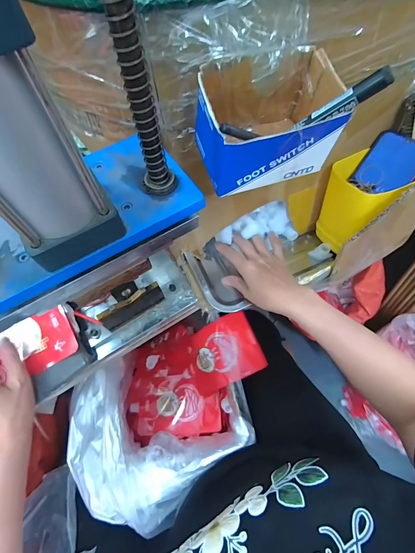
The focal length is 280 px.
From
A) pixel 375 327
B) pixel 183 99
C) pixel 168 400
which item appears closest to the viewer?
pixel 183 99

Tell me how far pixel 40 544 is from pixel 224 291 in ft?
1.632

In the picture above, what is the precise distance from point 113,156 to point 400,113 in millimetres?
412

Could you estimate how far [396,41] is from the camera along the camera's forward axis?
31.9cm

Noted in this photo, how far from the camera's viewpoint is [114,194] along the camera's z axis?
27.1cm

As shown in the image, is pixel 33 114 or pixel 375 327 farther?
pixel 375 327

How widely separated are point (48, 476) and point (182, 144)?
0.622 m

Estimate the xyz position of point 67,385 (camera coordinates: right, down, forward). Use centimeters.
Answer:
(-20.3, 15.7, 40.8)

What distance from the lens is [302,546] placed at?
0.667ft

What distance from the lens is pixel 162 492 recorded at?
431mm

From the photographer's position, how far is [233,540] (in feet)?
0.732

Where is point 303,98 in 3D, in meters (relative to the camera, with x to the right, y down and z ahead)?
(0.102, -0.188, 0.298)

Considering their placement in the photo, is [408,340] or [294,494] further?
[408,340]

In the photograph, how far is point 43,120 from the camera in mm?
156

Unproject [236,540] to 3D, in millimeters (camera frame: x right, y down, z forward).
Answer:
(23, 209, 222)

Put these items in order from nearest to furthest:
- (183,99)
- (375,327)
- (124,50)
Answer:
(124,50) → (183,99) → (375,327)

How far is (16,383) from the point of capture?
347 millimetres

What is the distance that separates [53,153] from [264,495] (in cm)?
31.2

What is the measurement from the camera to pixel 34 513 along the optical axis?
18.62 inches

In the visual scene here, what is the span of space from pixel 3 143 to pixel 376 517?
339 mm

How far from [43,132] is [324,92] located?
0.825 feet

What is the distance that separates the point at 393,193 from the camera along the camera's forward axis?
367 millimetres

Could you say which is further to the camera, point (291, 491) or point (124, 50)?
point (291, 491)
